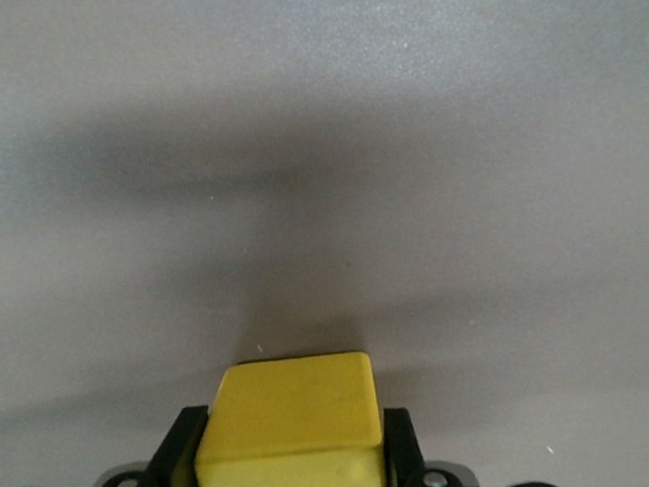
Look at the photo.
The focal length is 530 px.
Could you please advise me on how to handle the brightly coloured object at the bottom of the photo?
Grip it evenly by its two opposite sides so it doesn't slip or twist.

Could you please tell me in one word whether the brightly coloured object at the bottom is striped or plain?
Plain

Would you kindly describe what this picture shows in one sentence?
A yellow block sits between two black gripper fingers at the bottom of the picture, in front of a plain grey surface with soft shadows.

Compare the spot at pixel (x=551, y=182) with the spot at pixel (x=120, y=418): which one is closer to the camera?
spot at pixel (x=551, y=182)

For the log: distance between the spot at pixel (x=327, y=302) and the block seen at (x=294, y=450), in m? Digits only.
0.051

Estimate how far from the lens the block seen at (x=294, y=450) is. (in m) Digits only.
0.137

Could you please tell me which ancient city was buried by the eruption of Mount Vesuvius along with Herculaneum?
Pompeii

